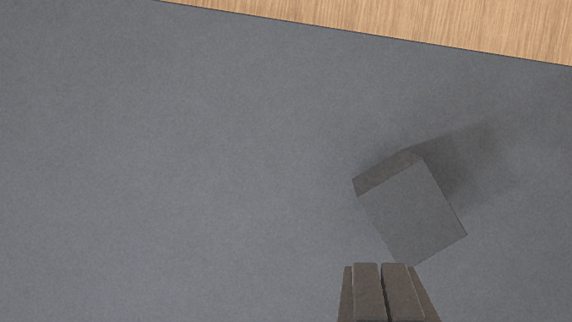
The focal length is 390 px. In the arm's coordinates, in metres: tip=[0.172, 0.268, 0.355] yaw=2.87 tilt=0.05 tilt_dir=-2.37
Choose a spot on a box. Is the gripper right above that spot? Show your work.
Box: pixel (408, 208)
Where the gripper would land: (350, 177)
Offset right in the picture ≈ 0.043 m
Offset up in the picture ≈ -0.011 m
Picture right, in the arm's axes = (cos(yaw), sin(yaw)) = (cos(2.87), sin(2.87)) = (-0.963, 0.268)
Picture up, in the arm's axes = (-sin(yaw), cos(yaw)) = (-0.268, -0.963)
Move = offset right × picture right + offset up × picture up = 0.043 × (-0.963, 0.268) + (-0.011) × (-0.268, -0.963) = (-0.038, 0.022) m
New position = tip + move = (0.172, 0.268) + (-0.038, 0.022) = (0.134, 0.290) m
Distance to move = √((-0.038)² + 0.022²) = 0.044 m
Lined up (within 0.02 m)? 0.044 ≥ 0.02, so no
